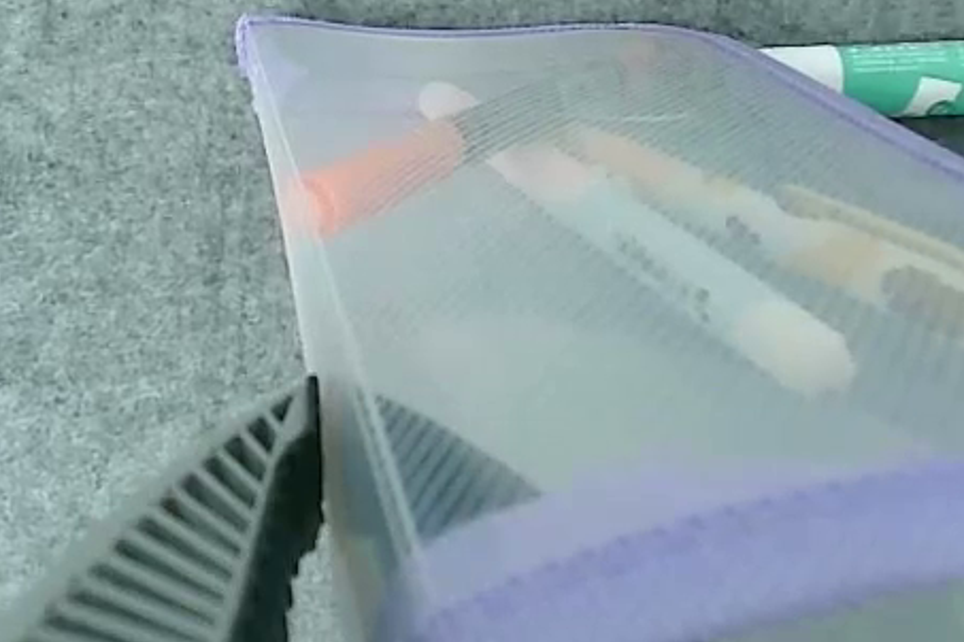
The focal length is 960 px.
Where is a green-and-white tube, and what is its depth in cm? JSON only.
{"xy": [945, 73], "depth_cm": 24.8}
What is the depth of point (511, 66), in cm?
23.8
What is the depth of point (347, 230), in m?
0.167
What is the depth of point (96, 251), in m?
0.275
